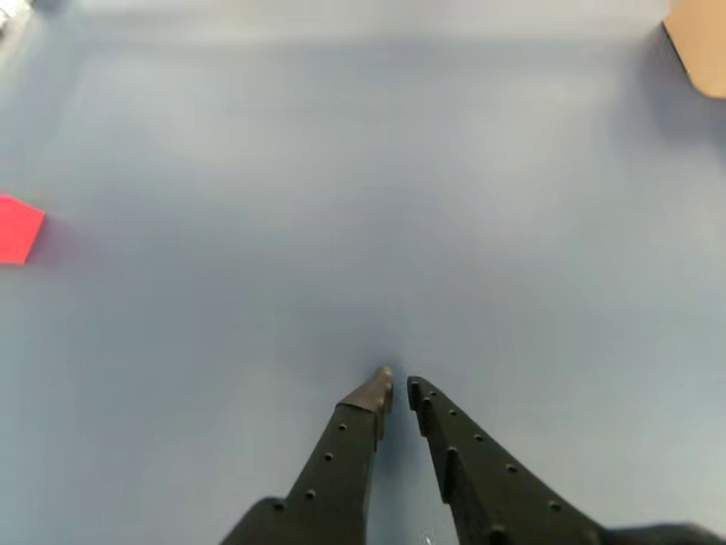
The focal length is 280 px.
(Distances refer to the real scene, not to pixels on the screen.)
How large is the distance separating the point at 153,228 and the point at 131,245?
15mm

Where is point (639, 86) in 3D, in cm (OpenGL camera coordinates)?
(15.3, 10.0, -14.6)

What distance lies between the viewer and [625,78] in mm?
148

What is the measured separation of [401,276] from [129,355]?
0.462 feet

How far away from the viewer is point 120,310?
0.473 ft

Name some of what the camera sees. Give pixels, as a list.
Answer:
- red cube [17, 229]

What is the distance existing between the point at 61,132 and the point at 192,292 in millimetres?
140

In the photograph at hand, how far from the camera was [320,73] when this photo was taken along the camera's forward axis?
0.535 ft

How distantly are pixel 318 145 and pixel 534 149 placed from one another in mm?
114

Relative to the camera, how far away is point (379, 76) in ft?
0.524

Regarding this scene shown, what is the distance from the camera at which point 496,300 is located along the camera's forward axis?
131 mm

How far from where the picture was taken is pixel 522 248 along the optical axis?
0.135 metres

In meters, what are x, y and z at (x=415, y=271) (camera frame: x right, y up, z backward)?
(0.030, 0.000, -0.137)

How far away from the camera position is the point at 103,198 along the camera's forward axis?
158 mm

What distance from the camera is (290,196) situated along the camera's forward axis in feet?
0.490
